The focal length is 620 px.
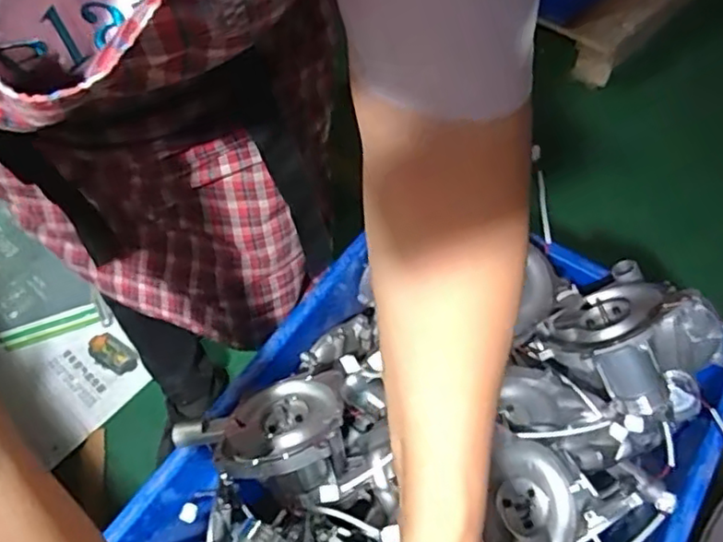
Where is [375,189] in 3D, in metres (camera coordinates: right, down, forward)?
(0.007, -0.041, 0.313)

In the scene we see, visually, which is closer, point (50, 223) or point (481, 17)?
point (481, 17)

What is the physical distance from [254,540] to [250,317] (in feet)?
0.799

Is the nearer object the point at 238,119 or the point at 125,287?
the point at 238,119

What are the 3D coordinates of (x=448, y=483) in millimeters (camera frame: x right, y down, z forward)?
(44, 107, 311)

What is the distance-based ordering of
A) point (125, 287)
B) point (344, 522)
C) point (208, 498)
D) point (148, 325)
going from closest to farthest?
point (344, 522), point (208, 498), point (125, 287), point (148, 325)

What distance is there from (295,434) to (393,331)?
26.5 centimetres

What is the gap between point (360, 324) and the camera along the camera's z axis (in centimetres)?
70.6

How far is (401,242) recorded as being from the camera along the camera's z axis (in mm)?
303

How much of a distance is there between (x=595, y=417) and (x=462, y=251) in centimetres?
35.3

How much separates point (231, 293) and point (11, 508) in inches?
17.04

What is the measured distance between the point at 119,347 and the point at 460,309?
1.112m

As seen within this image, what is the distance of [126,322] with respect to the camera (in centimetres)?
94.8

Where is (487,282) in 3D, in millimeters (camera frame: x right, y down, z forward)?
(60, 5, 296)

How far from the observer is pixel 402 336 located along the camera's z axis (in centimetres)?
31.3

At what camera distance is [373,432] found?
631 mm

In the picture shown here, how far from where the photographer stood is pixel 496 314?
0.304 meters

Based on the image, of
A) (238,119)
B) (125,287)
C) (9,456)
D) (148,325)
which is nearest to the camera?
(9,456)

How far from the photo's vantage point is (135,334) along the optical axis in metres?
0.962

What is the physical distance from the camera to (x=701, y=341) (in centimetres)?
63.0

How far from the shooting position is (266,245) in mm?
633

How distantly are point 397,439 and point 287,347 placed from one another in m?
0.330
